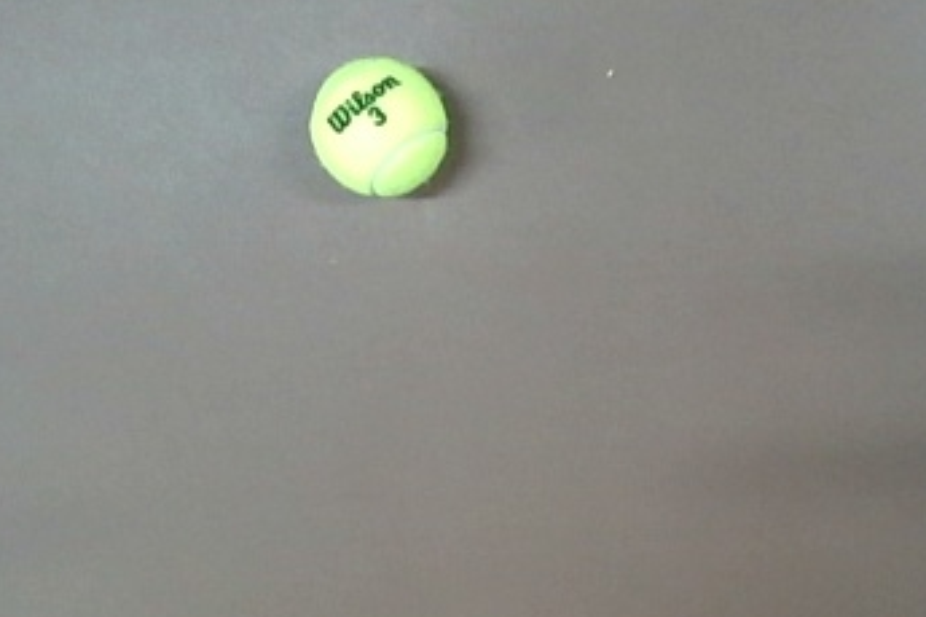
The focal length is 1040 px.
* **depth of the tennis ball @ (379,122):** 506 mm
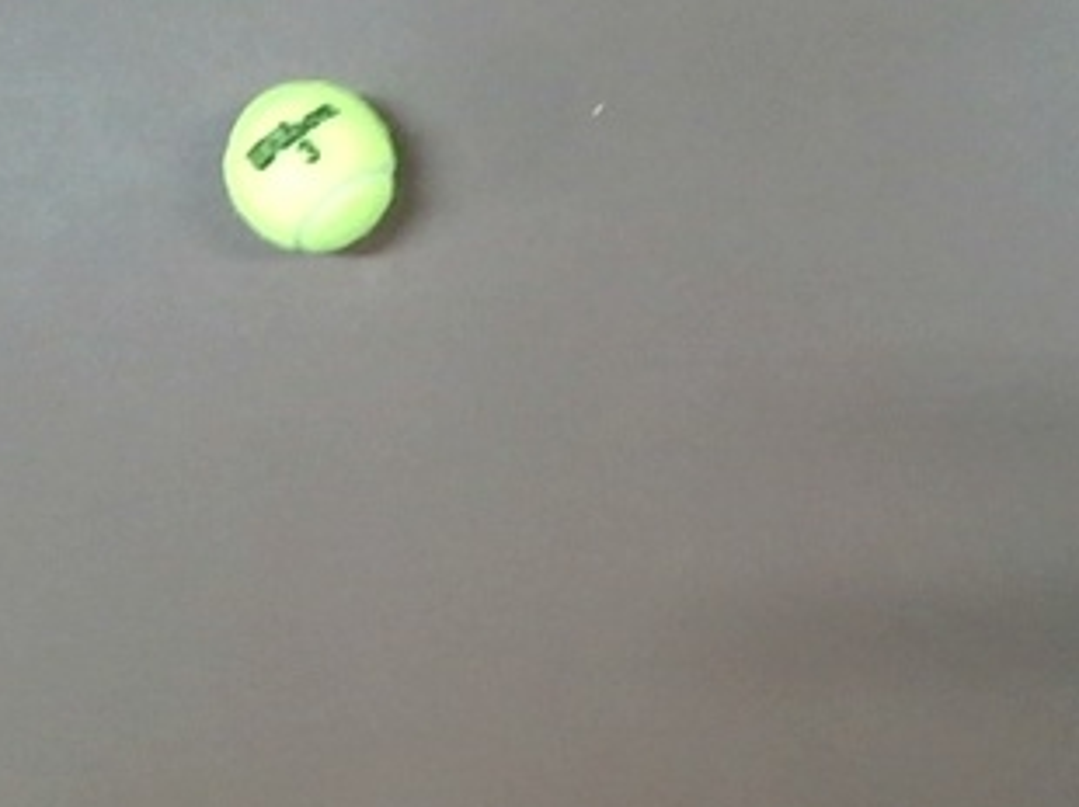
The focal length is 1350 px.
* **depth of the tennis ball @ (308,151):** 529 mm
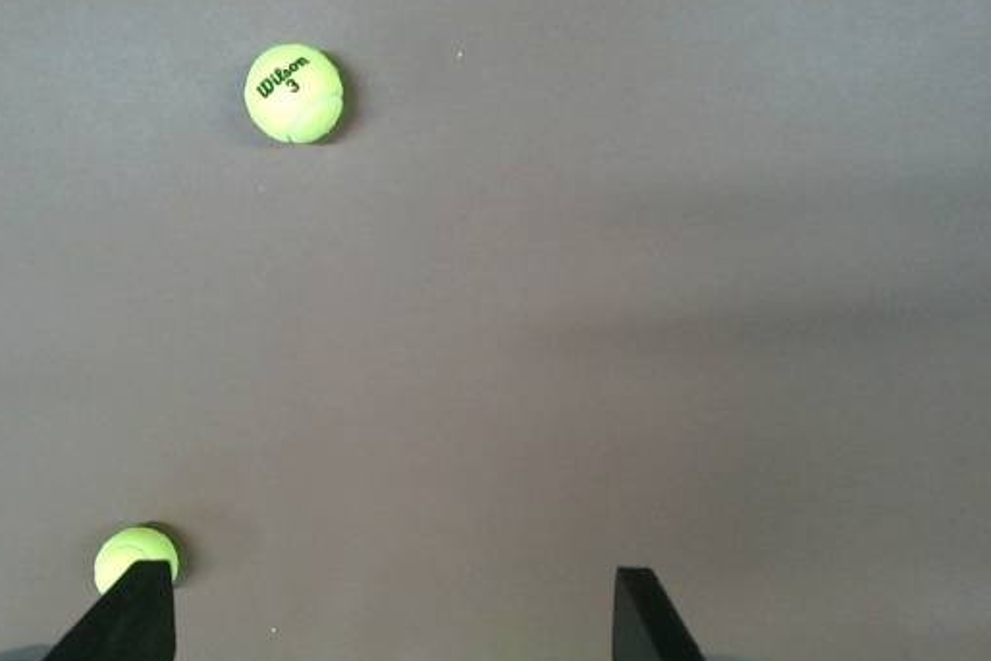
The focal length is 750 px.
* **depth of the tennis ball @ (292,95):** 509 mm
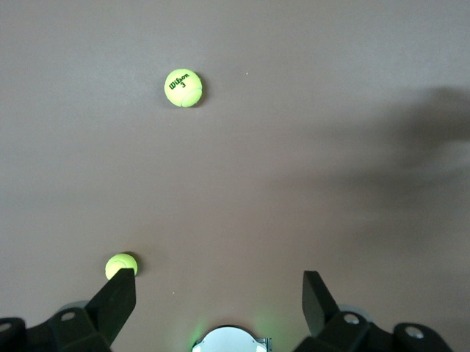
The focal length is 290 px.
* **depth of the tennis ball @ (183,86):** 502 mm
